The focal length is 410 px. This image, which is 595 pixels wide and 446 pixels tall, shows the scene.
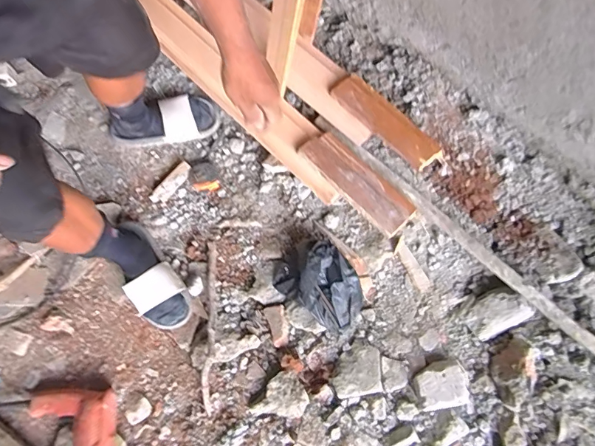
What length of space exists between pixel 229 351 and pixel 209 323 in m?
0.073

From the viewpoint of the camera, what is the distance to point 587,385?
33.97 inches

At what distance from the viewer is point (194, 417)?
0.843 meters

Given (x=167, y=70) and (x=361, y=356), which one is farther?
(x=167, y=70)

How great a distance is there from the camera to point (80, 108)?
105.5 cm

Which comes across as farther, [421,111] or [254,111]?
[421,111]

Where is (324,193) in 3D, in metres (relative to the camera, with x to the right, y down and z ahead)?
(0.059, -0.065, 0.899)

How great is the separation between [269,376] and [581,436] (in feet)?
2.146

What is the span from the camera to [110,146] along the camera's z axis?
103.6cm

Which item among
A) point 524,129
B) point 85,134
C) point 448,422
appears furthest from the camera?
point 85,134

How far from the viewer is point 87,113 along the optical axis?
1054mm

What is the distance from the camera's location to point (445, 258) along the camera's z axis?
935 mm

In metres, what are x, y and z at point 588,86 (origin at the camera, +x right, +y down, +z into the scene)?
(0.530, -0.248, 0.748)

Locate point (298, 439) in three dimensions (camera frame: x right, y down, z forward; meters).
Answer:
(0.002, 0.429, 0.813)

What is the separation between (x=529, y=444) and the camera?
33.43 inches

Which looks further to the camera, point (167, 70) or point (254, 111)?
point (167, 70)

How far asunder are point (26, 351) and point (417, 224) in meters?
0.903

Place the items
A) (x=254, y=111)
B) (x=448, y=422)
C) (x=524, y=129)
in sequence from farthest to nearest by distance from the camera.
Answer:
(x=524, y=129), (x=448, y=422), (x=254, y=111)

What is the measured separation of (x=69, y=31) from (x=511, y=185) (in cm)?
93.3

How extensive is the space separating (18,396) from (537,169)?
124.2cm

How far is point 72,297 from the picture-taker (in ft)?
3.045

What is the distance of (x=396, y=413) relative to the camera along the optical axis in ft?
2.734

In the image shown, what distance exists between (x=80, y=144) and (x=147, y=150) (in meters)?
0.173
